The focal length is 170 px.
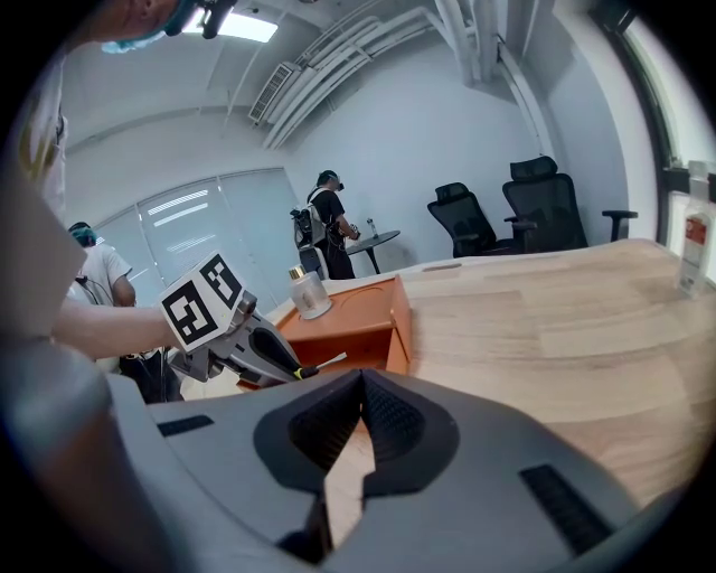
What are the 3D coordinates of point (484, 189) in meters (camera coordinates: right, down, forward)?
(1.204, -0.948, 1.300)

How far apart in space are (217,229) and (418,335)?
2.353 metres

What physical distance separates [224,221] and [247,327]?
225.7 cm

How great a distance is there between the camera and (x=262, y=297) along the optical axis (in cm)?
197.0

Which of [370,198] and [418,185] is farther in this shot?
[370,198]

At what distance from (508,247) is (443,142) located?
3.985ft

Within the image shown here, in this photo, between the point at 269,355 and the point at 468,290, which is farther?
the point at 468,290

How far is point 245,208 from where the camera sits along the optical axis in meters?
1.819

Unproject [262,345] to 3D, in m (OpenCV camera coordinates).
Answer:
(-0.141, 0.084, 0.212)

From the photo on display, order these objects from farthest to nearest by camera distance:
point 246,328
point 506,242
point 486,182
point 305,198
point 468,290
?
point 305,198, point 486,182, point 506,242, point 468,290, point 246,328

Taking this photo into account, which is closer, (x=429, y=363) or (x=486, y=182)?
(x=429, y=363)

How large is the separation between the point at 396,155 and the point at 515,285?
6.554 ft

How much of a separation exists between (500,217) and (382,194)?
1.357m

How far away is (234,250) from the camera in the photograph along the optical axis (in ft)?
5.676

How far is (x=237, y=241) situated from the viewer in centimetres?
176.0

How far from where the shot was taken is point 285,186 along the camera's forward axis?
2239 mm

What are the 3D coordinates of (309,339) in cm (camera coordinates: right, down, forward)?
(-8.5, 8.6, 25.8)

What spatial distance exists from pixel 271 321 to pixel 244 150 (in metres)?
2.668

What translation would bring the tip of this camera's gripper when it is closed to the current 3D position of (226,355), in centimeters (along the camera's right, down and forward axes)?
(-13.2, 1.8, 3.2)

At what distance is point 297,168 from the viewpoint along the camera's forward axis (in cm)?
233.6

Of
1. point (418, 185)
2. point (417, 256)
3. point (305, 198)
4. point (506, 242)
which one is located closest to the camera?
point (506, 242)

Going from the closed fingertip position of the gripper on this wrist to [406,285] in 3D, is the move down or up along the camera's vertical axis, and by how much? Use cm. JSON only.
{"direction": "up", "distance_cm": 5.4}

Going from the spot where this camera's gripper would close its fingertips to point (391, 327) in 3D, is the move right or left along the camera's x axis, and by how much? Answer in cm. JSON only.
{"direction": "right", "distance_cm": 4.3}

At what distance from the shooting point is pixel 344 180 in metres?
2.081

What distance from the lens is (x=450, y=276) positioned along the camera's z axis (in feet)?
1.301

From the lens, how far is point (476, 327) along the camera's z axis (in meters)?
0.221

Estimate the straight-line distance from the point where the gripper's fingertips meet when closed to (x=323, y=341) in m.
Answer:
0.162
